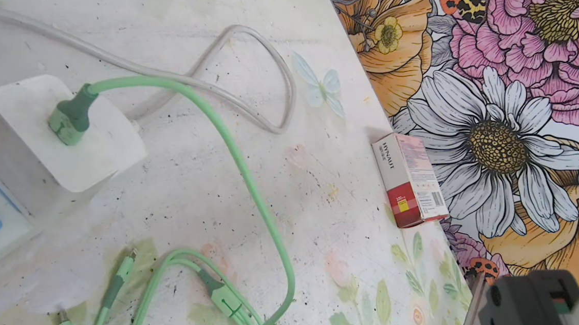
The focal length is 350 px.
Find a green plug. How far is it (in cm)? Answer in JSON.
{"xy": [71, 114], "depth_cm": 16.0}
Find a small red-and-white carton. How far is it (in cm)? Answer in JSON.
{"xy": [410, 183], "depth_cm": 51.5}
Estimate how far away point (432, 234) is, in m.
0.602
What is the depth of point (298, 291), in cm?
34.1
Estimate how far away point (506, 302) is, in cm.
14.2
